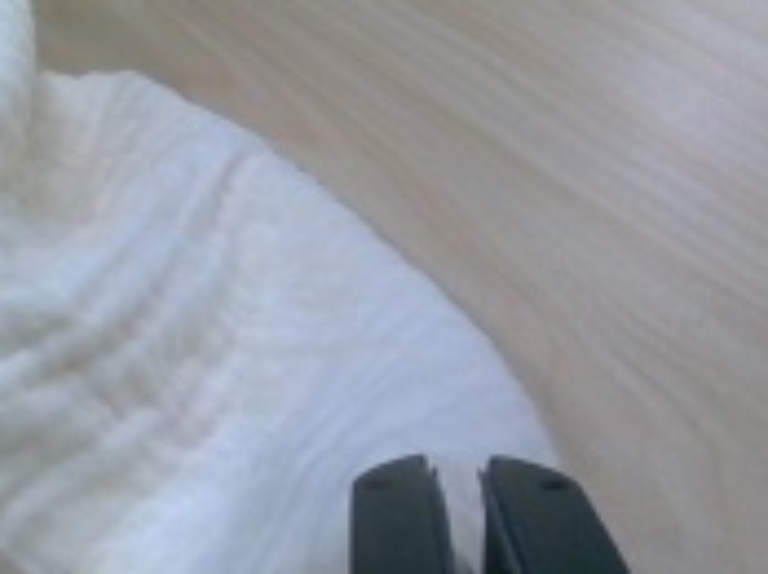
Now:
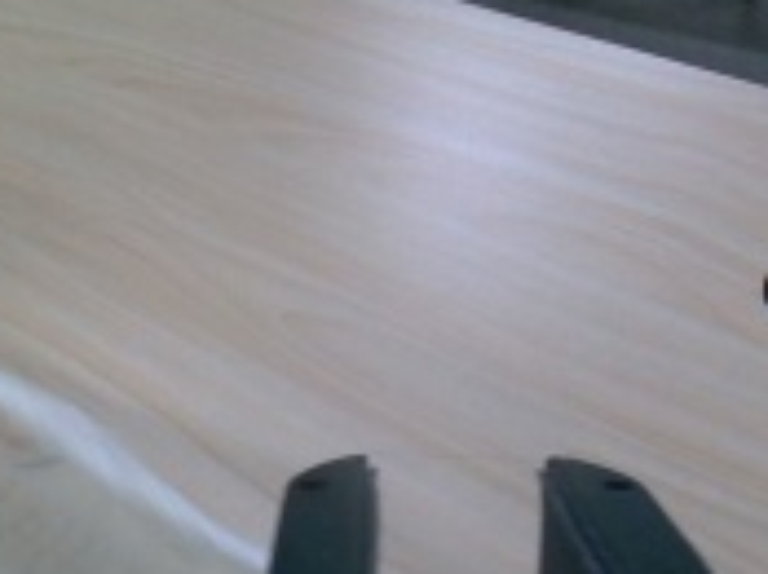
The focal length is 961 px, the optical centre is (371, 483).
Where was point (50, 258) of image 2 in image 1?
out of view
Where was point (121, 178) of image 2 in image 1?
out of view
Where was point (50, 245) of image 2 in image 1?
out of view
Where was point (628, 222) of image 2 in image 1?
out of view
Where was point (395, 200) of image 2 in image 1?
out of view
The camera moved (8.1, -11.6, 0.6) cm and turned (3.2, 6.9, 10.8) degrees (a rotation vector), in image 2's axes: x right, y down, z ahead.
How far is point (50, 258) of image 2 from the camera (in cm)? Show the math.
Same point in image 1: out of view, so can't triangulate
Estimated depth ≈ 32.7 cm
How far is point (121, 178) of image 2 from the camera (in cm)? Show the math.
Same point in image 1: out of view, so can't triangulate
Estimated depth ≈ 34.9 cm
